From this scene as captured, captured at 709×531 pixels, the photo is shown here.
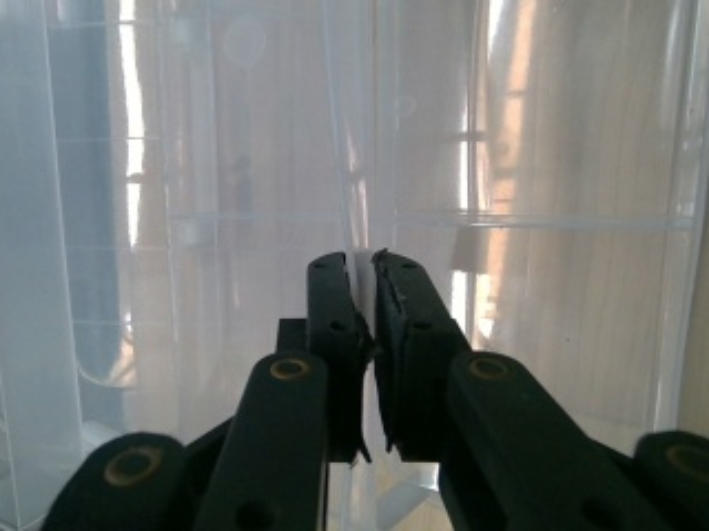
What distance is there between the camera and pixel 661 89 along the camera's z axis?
23.6 cm

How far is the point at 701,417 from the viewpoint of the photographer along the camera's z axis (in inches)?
9.90

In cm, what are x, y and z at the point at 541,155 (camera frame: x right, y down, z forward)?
(9.8, -5.8, 26.1)

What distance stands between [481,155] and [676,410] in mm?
163

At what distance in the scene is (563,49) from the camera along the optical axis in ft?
0.817

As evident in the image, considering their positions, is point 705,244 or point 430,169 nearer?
point 705,244

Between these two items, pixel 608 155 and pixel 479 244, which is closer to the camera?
pixel 608 155

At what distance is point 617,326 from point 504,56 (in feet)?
0.502

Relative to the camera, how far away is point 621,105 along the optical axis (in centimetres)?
24.3

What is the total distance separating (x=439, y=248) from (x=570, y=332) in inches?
3.29

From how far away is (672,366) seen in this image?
25.3 cm

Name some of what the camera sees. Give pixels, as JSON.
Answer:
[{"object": "lid", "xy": [176, 222]}]

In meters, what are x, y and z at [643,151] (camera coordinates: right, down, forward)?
(0.138, -0.055, 0.243)

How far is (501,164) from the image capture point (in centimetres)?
27.0

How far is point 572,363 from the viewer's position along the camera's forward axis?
272 millimetres

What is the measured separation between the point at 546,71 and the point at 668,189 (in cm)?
8.2

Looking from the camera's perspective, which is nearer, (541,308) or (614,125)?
(614,125)

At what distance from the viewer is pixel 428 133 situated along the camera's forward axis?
0.924 feet
